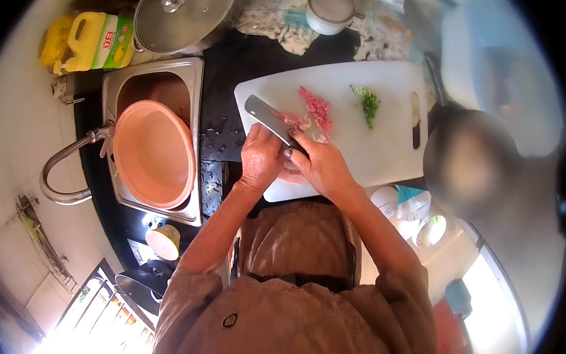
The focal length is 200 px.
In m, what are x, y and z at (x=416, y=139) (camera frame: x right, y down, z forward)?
(0.331, -0.097, 0.402)

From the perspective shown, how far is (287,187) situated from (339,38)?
0.373 meters

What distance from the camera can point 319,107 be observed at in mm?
385

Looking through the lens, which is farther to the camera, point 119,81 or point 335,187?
point 119,81

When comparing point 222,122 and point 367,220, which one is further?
point 222,122

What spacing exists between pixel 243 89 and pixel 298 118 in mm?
134

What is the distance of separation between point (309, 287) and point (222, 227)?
0.605 feet

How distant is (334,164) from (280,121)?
143 mm

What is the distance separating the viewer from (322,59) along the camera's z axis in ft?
1.185

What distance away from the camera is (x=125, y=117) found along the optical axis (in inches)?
16.50

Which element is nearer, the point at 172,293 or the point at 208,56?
the point at 172,293

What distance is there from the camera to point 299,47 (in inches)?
13.83

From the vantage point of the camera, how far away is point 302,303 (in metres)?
0.221

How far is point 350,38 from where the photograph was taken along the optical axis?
0.331 m

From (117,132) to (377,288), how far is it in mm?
766

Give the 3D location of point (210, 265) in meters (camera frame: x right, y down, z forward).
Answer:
(-0.131, 0.160, 0.316)

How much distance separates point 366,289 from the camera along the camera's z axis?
27.4cm

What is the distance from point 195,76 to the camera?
0.379m

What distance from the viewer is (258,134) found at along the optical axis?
1.177 ft

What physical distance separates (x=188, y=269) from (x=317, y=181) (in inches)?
10.60

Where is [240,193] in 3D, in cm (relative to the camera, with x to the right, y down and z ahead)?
(-8.1, 3.2, 36.6)
